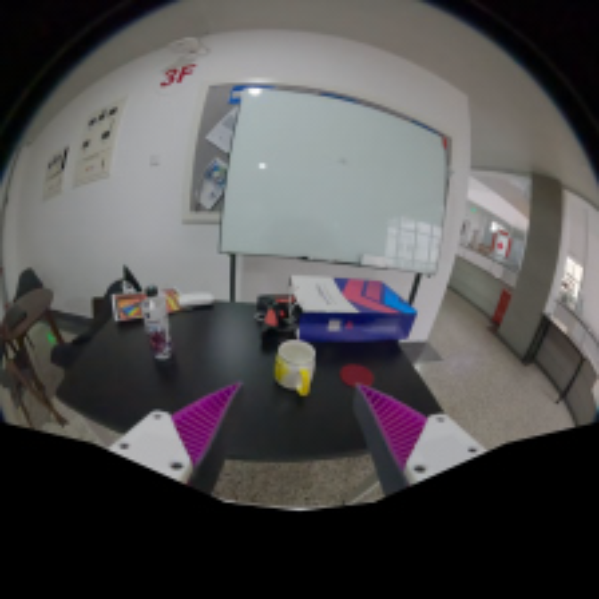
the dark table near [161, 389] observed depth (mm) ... 428
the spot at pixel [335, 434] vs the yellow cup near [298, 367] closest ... spot at pixel [335, 434]
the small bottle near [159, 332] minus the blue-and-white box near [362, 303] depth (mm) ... -291
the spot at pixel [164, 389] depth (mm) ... 431
